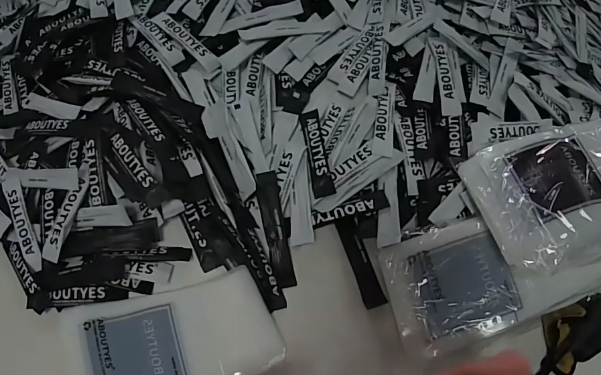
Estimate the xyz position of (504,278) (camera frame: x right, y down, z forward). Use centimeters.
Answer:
(19.9, 8.4, 35.7)

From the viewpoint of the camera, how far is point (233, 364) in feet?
1.185

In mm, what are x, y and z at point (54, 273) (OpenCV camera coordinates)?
(-267, 89, 382)

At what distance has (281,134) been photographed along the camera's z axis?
0.474m

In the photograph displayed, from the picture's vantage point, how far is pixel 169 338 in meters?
0.367

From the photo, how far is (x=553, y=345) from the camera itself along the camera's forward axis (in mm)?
382

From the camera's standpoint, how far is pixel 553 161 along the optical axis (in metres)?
0.362

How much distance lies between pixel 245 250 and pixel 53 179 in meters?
0.241

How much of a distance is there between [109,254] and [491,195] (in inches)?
15.47

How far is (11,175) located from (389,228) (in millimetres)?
449

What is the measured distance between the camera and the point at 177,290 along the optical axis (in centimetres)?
39.1

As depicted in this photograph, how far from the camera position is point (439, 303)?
1.210 feet

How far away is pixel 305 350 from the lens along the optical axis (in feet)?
1.261

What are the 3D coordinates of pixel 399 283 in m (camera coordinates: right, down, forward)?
(0.099, 0.094, 0.391)

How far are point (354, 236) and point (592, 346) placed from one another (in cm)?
33.4

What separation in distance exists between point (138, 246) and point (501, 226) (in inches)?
14.24

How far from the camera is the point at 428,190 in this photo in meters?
0.444
